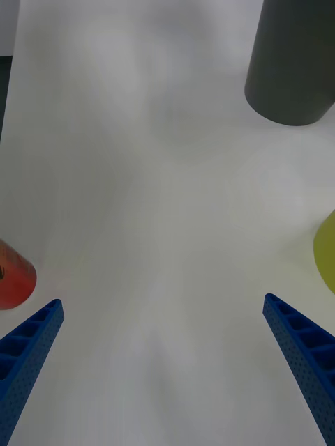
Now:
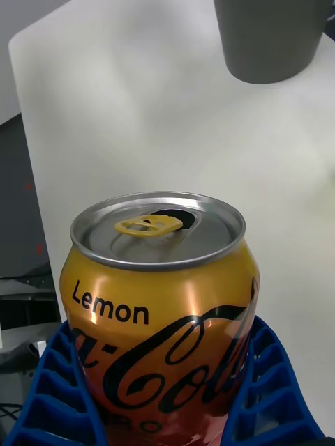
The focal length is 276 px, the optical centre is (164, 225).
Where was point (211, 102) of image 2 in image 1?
[222, 118]
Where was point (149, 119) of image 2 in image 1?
[156, 109]
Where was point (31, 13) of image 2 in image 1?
out of view
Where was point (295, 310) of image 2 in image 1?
[248, 350]
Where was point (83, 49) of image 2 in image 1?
[110, 14]
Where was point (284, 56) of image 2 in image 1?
[305, 104]
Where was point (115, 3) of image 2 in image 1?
out of view
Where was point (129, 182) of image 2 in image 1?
[115, 163]
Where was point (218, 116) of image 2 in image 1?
[226, 133]
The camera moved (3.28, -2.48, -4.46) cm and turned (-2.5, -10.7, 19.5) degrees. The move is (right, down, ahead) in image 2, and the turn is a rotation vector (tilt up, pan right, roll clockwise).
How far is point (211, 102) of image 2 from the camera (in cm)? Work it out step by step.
Same point in image 1: (222, 118)
Lens distortion: small
With the camera's turn undone = (222, 118) rotated by (2.5, 10.7, -19.5) degrees = (234, 76)
Parallax in y = 76 − 102 = -26 px
Pixels from centre = 76 − 225 = -149 px
Depth = (focal length × move down − pixels from centre × move ahead) ÷ parallax = (276 × (-2.48) − (-149) × (-4.46)) ÷ (-26) = (-684.48 − 664.54) ÷ (-26) = -1349.02 ÷ (-26) = 51.9 cm
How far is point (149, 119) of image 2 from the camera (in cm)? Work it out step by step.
Same point in image 1: (156, 109)
Lens distortion: small
With the camera's turn undone = (156, 109) rotated by (2.5, 10.7, -19.5) degrees = (166, 96)
Parallax in y = 96 − 119 = -23 px
Pixels from centre = 96 − 225 = -129 px
Depth = (focal length × move down − pixels from centre × move ahead) ÷ parallax = (276 × (-2.48) − (-129) × (-4.46)) ÷ (-23) = (-684.48 − 575.34) ÷ (-23) = -1259.82 ÷ (-23) = 54.8 cm
